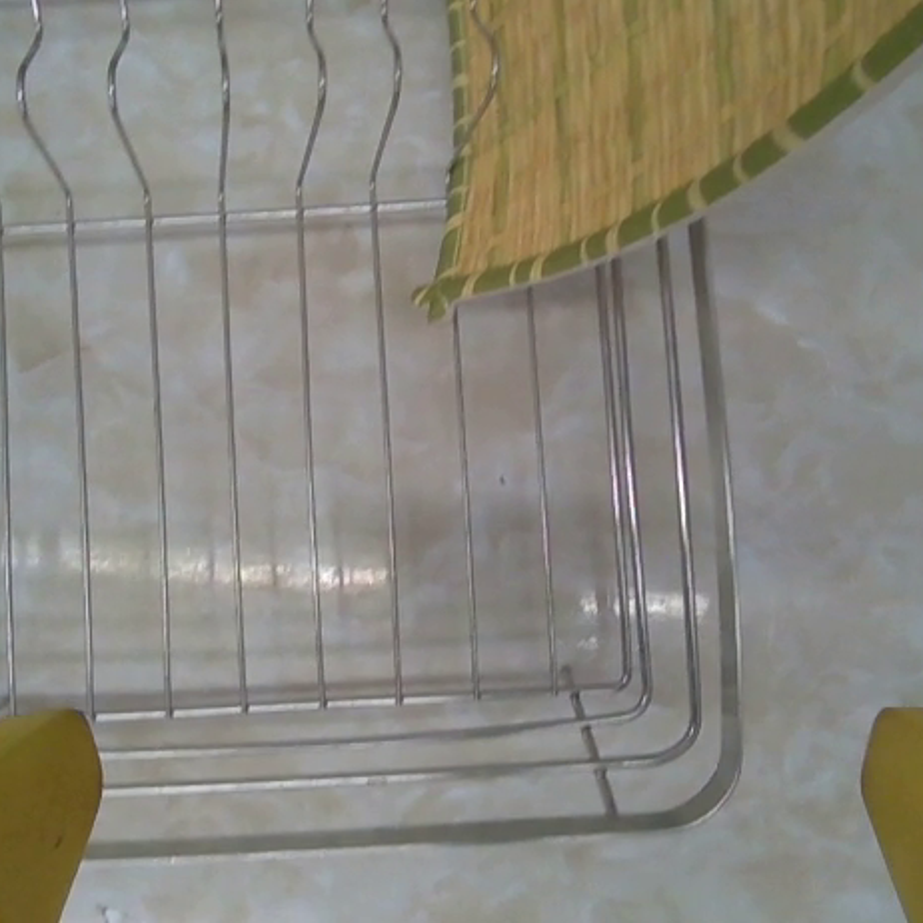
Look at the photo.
Q: Would the woven plate @ (658, 82) get closer to the centre if the camera's view shifted left?
A: no
Q: Starting from the middle of the photo, should the arm slide right or left to avoid the woven plate @ (658, 82)?
A: left
